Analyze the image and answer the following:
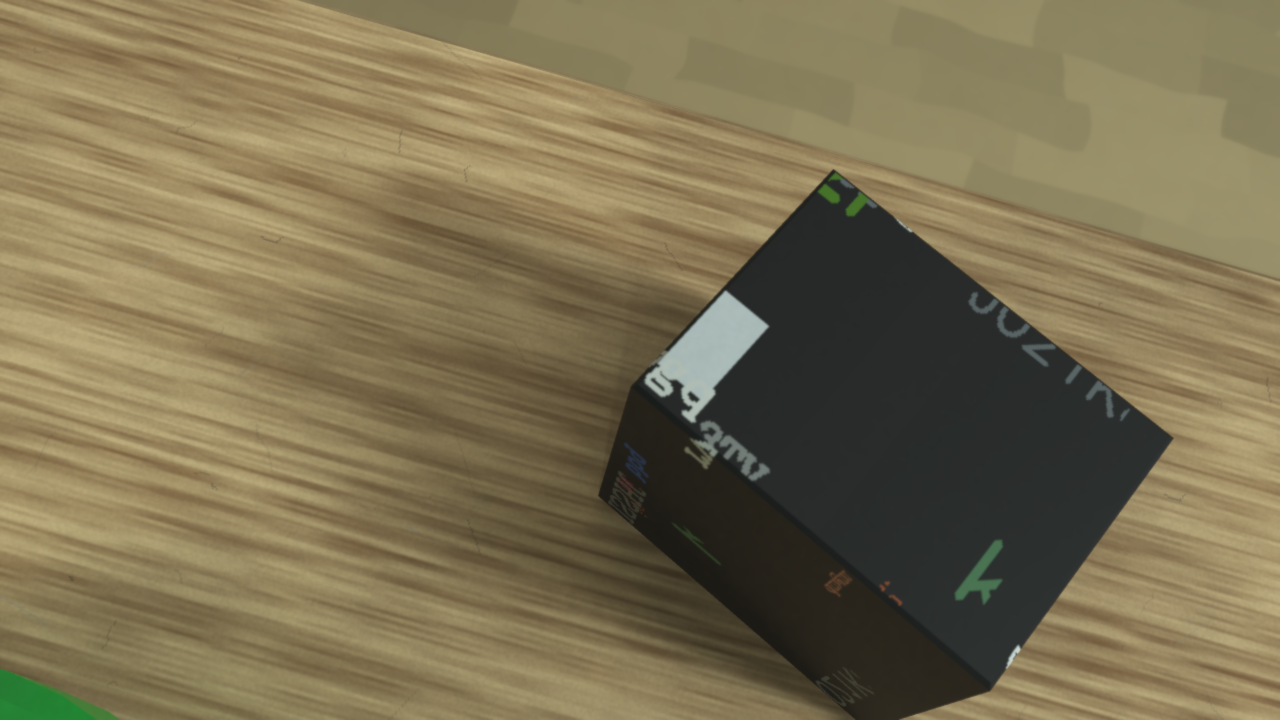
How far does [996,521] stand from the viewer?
7.84 inches

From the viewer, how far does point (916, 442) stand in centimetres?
20.2

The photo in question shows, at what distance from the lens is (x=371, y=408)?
0.874 ft

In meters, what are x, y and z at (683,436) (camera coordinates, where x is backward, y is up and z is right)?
(-0.201, -0.012, 0.007)

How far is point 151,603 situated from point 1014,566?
158 millimetres

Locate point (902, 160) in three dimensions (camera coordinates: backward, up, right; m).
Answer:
(-1.120, 0.170, 0.223)

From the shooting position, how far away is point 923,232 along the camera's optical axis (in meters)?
0.29

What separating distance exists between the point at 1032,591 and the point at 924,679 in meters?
0.02

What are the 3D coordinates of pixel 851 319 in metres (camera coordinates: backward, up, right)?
(-0.208, 0.006, 0.033)

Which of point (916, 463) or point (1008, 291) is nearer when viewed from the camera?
point (916, 463)

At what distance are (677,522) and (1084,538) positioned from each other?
72mm

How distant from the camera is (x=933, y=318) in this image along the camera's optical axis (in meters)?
0.21

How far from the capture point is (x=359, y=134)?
0.29 m

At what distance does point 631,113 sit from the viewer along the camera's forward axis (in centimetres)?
29.6

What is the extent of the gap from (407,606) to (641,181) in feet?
0.34

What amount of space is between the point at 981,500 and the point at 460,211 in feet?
0.44

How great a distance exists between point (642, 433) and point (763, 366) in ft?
0.08

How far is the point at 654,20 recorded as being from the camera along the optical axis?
114.3 centimetres

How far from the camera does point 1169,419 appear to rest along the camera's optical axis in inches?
11.19
